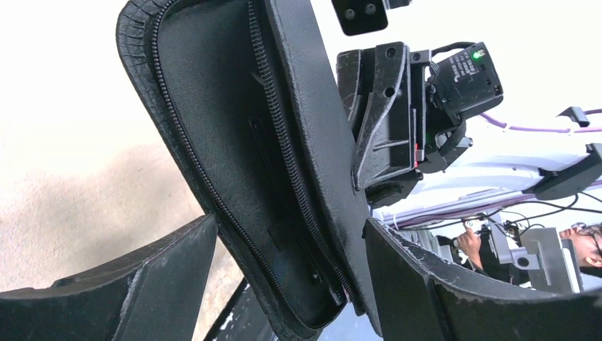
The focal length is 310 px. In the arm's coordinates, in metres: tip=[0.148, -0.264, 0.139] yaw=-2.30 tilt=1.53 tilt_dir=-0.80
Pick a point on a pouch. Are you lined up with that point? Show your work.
Pouch: pixel (224, 58)
Spot straight below the gripper: (289, 223)
Gap right in the picture: about -0.065 m
Gap up in the picture: about 0.047 m
Picture right, in the arm's axes = (cos(yaw), sin(yaw)) = (cos(-2.30), sin(-2.30)) = (-0.666, -0.746)
Picture up, in the arm's axes = (-sin(yaw), cos(yaw)) = (0.746, -0.666)
Move = gap right * picture right + gap up * picture up = -0.065 * (-0.666, -0.746) + 0.047 * (0.746, -0.666) = (0.078, 0.017) m
Goal = tip + move = (0.148, -0.264) + (0.078, 0.017) = (0.226, -0.247) m
Length of the move = sqrt(0.078^2 + 0.017^2) = 0.080 m
Lined up (within 0.02 m)? 0.080 >= 0.02, so no
